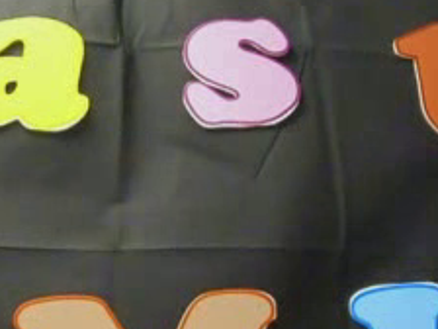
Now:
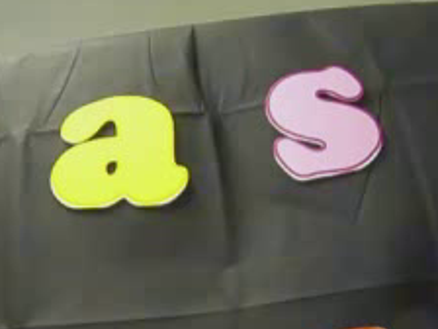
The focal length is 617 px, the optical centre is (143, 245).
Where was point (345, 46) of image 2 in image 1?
[279, 0]
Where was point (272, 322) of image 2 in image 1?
[151, 269]
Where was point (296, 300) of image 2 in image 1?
[180, 250]
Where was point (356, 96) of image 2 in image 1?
[281, 52]
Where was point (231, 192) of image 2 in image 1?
[131, 129]
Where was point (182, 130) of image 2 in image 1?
[92, 59]
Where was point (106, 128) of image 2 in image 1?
[13, 47]
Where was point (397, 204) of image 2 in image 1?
[304, 168]
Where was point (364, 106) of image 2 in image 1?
[287, 63]
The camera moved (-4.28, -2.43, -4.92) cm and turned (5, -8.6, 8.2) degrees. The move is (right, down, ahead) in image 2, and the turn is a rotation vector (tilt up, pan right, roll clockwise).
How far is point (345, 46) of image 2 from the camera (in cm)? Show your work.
In image 1: (279, 0)
Lens distortion: too large to triangulate
Depth ≈ 102.3 cm
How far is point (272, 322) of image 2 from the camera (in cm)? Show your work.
In image 1: (151, 269)
Lens distortion: too large to triangulate
Depth ≈ 84.1 cm
